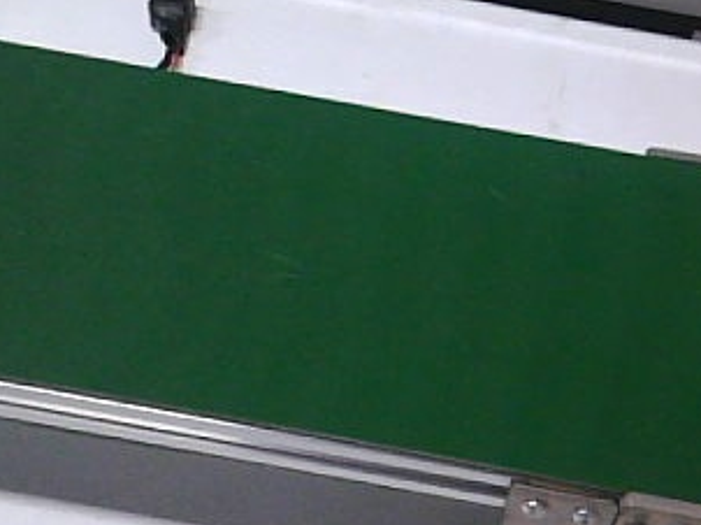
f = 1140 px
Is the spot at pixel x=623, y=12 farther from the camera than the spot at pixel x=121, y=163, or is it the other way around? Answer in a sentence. The spot at pixel x=623, y=12 is farther.
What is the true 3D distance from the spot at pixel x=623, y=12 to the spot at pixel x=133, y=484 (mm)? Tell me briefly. About 360mm.
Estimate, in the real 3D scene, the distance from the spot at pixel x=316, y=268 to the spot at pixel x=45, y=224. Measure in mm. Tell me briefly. Approximately 93mm.
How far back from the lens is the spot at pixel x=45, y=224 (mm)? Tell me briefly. Estimated at 398mm.
